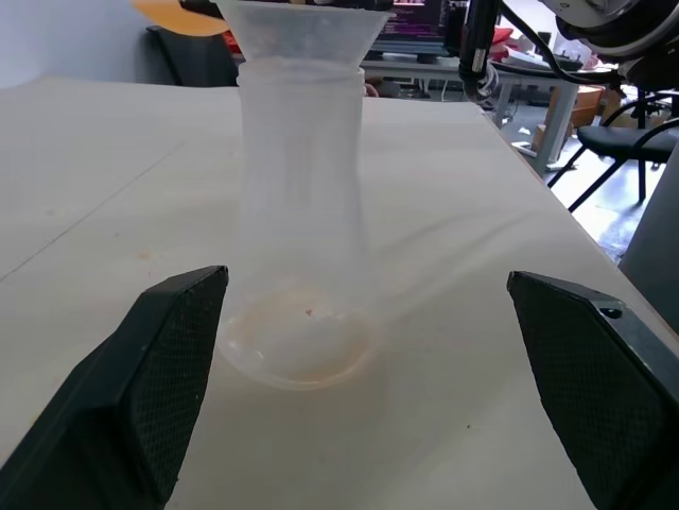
If I'm looking through this camera, how far away is pixel column 146, row 362?
62 mm
Where along the depth axis is pixel column 145, row 168, counting from the camera?
454 mm
Would you say pixel column 126, row 320 lies more than 40 mm from where the camera is? Return a boolean.
true
i need the depth for pixel column 207, row 318
87 mm
How far does the camera sit from pixel column 178, row 403?
72 mm
Is pixel column 599, row 50 less than 100 mm out from the lens? Return a boolean.
false
Please estimate how far pixel column 210, row 300 lies from pixel column 146, row 362.
29 mm
I need the actual distance from pixel column 145, row 168 to pixel column 178, row 403, not the on-screen one.
441 mm
